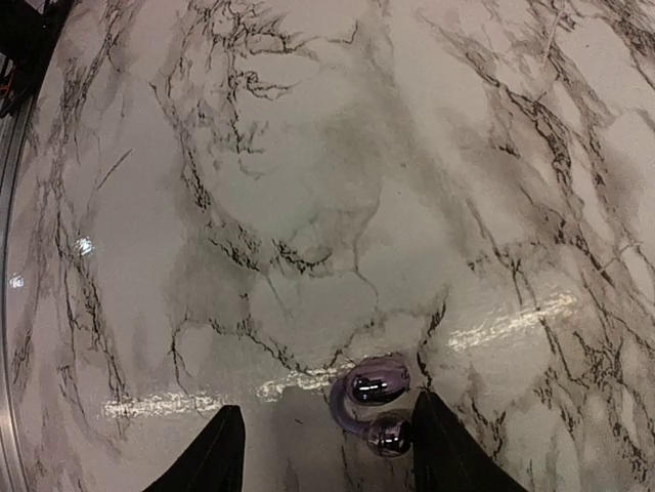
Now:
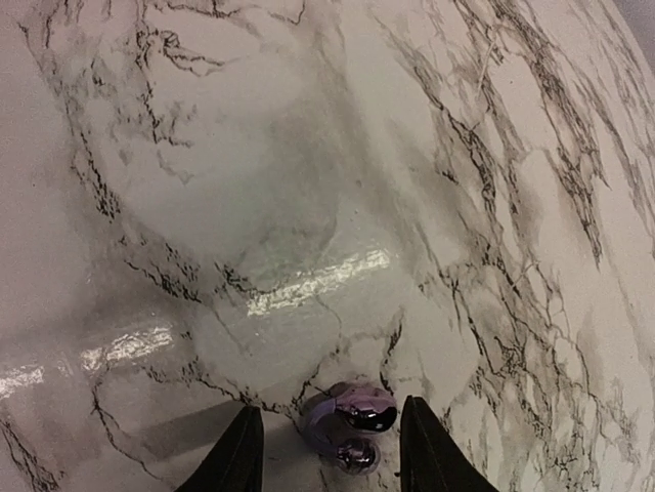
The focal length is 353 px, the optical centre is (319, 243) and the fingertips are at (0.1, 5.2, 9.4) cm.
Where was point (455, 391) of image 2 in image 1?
[513, 393]
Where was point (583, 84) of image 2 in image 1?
out of view
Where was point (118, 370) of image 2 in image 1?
[192, 320]
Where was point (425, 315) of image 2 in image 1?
[475, 296]
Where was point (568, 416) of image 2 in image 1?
out of view
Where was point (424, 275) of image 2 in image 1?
[475, 252]
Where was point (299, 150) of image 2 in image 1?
[348, 144]
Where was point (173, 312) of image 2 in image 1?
[237, 277]
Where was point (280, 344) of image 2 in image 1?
[319, 312]
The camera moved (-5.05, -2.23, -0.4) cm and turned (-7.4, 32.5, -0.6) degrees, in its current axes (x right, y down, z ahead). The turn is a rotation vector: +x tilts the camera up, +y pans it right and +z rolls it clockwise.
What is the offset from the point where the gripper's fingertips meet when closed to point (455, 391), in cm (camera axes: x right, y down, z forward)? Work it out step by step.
Match in image 1: (513, 393)
Lens distortion: large, but it has little effect on this depth
Corrected for the turn = (513, 393) rotated by (7.4, -32.5, 0.6) degrees = (292, 327)
Shift in x = 292 - 455 = -163 px
Pixels from centre = 292 - 319 = -27 px
Depth = (focal length · move right - pixels from centre · move ahead) / shift = (353 · (-5.05) - (-27) · (-0.4)) / (-163) = (-1782.65 - 10.8) / (-163) = -1793.45 / (-163) = 11.0 cm
Right of the camera ≈ 4.8 cm
Down from the camera ≈ 5.1 cm
Offset = (right, down, depth) - fingertips = (4.8, 5.1, 11.0) - (0.1, 5.2, 9.4) = (4.7, -0.1, 1.6) cm
Between the fingers? maybe
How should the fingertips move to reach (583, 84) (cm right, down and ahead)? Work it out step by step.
Match in image 1: out of view, so can't triangulate
Depth by eye ≈ 17.6 cm
Right of the camera ≈ 18.0 cm
Down from the camera ≈ -10.8 cm
Offset = (right, down, depth) - fingertips = (18.0, -10.8, 17.6) - (0.1, 5.2, 9.4) = (17.9, -16.0, 8.2) cm
Between the fingers? no
